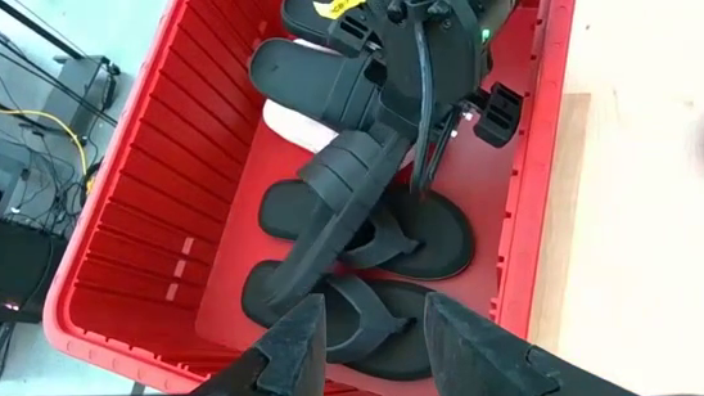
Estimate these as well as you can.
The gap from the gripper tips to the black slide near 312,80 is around 44.4 centimeters.
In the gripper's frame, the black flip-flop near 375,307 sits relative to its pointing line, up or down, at 17.0 centimeters down.
